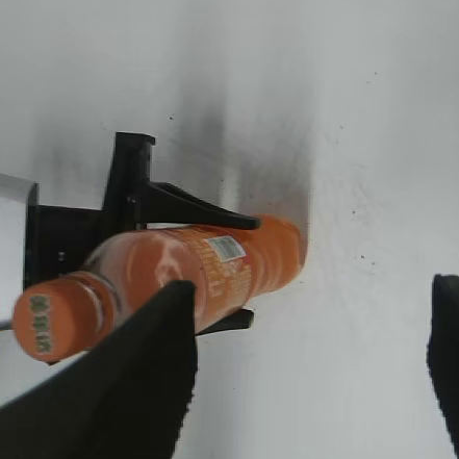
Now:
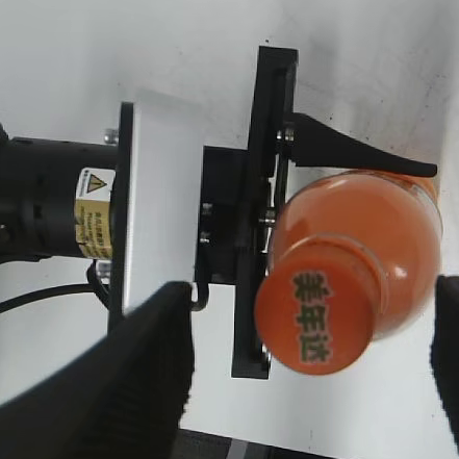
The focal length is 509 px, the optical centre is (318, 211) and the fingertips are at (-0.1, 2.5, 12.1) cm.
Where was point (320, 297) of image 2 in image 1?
[44, 311]
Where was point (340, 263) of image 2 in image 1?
[60, 289]
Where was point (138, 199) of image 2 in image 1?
out of view
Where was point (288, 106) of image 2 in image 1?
[143, 176]
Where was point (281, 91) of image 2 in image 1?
[136, 165]
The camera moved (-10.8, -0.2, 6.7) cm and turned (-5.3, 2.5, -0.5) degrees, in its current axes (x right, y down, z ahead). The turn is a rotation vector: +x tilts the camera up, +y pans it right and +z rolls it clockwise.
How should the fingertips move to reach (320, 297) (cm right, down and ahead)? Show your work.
Same point in image 1: (44, 311)
Lens distortion: small
Corrected for the turn = (44, 311) rotated by (5.3, -2.5, 0.5) degrees = (18, 262)
Parallax in x = 18 − 320 = -302 px
Pixels from centre = 18 − 318 = -300 px
Depth = (focal length × move right − pixels from centre × move ahead) / parallax = (509 × (-10.8) − (-300) × 6.7) / (-302) = (-5497.2 − (-2010)) / (-302) = -3487.2 / (-302) = 11.5 cm
Right of the camera = (x − centre x) × depth / focal length = (320 − 318) × 11.5 / 509 = 0.0 cm
Down from the camera = (y − centre y) × depth / focal length = (297 − 211) × 11.5 / 509 = 1.9 cm
From the fingertips = (right, down, depth) − fingertips = (0.0, 1.9, 11.5) − (-0.1, 2.5, 12.1) = (0.1, -0.6, -0.6) cm
Would the fingertips close on that exact spot? yes
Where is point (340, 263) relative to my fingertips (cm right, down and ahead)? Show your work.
Same point in image 1: (60, 289)
Lens distortion: small
Corrected for the turn = (60, 289) rotated by (5.3, -2.5, 0.5) degrees = (34, 240)
Parallax in x = 34 − 340 = -306 px
Pixels from centre = 34 − 318 = -284 px
Depth = (focal length × move right − pixels from centre × move ahead) / parallax = (509 × (-10.8) − (-284) × 6.7) / (-306) = (-5497.2 − (-1902.8)) / (-306) = -3594.4 / (-306) = 11.7 cm
Right of the camera = (x − centre x) × depth / focal length = (340 − 318) × 11.7 / 509 = 0.5 cm
Down from the camera = (y − centre y) × depth / focal length = (263 − 211) × 11.7 / 509 = 1.2 cm
From the fingertips = (right, down, depth) − fingertips = (0.5, 1.2, 11.7) − (-0.1, 2.5, 12.1) = (0.6, -1.3, -0.4) cm
Would the fingertips close on that exact spot? maybe
